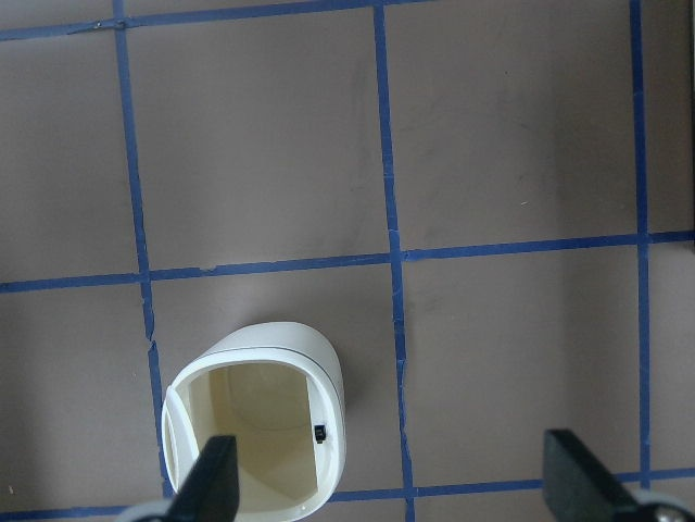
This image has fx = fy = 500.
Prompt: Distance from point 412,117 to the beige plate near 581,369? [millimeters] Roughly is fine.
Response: I don't see a beige plate.

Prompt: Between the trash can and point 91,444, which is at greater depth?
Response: Point 91,444.

